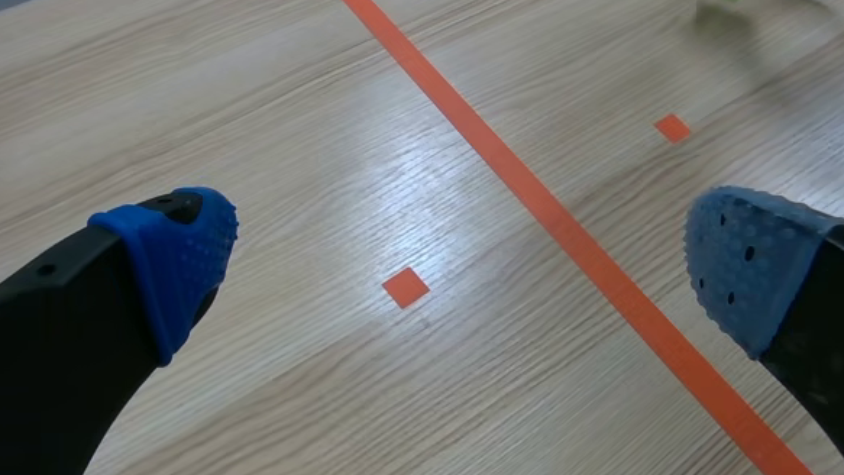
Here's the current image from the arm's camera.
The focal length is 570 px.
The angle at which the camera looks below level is 63°.
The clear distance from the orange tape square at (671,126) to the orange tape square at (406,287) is 0.192 m.
